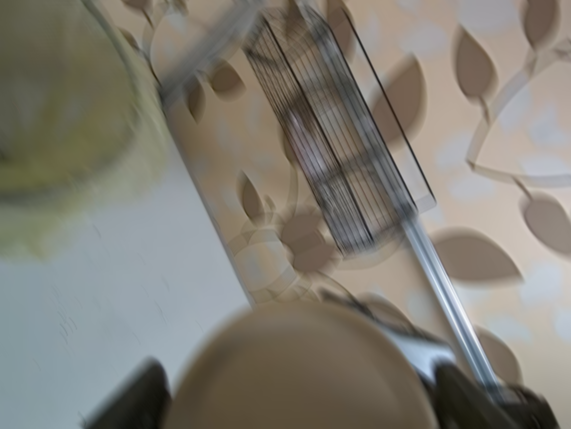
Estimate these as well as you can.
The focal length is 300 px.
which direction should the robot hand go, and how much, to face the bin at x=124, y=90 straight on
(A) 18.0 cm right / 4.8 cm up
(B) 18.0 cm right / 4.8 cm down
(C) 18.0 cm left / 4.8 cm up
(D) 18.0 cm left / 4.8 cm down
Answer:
(C) 18.0 cm left / 4.8 cm up
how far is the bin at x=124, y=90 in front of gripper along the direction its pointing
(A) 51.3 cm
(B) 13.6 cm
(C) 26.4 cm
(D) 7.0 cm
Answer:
(C) 26.4 cm
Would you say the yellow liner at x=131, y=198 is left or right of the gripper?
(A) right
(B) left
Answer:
(B) left
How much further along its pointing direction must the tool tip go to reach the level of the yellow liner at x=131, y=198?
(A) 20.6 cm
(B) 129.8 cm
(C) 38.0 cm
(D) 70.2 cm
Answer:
(A) 20.6 cm
